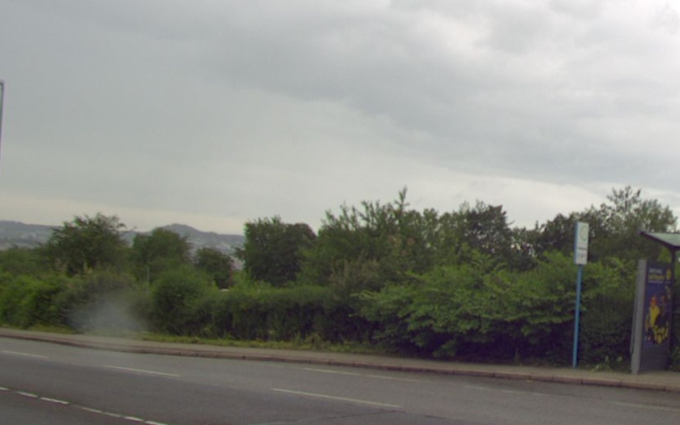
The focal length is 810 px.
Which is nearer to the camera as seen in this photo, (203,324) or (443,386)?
(443,386)

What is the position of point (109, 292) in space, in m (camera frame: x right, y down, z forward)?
(-8.36, 2.96, 32.15)

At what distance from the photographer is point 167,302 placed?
28.9m

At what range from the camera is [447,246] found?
2965 centimetres

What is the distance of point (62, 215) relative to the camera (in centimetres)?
4482

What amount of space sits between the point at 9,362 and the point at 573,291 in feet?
37.5

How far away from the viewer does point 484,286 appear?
64.5ft

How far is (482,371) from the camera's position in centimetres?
1616

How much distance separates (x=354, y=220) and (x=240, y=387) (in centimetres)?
1861

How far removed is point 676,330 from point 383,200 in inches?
552

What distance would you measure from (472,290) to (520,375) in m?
3.60

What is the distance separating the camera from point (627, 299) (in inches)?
700

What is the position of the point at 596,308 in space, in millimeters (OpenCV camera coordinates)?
(5741, 2086, 17490)

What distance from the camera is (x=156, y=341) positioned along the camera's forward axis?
24.4m

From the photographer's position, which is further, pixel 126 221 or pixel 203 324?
pixel 126 221

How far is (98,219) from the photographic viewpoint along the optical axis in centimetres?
4477

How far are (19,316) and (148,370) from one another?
25899 mm

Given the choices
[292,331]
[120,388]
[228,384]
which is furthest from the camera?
[292,331]

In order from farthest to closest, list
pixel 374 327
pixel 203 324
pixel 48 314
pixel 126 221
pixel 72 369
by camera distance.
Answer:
pixel 126 221, pixel 48 314, pixel 203 324, pixel 374 327, pixel 72 369

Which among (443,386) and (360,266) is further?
(360,266)

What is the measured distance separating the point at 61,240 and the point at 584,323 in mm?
32486

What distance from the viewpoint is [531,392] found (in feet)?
38.4

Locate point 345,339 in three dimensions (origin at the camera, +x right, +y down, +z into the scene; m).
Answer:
(0.18, 3.43, 22.68)
